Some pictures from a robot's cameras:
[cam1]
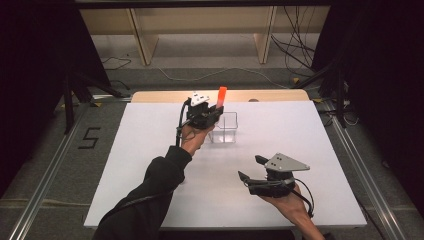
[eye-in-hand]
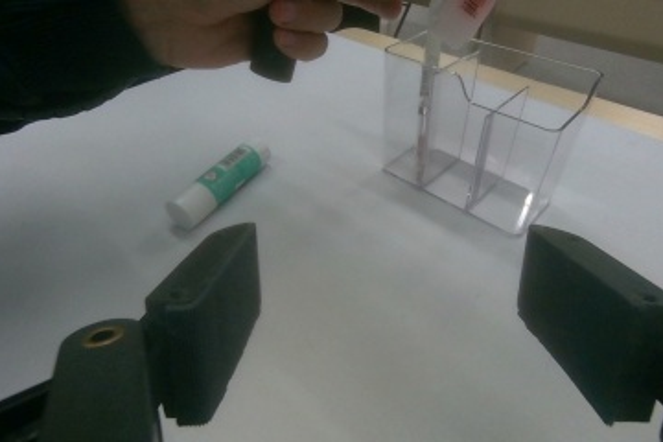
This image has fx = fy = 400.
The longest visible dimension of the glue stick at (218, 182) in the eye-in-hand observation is 9.3 centimetres.
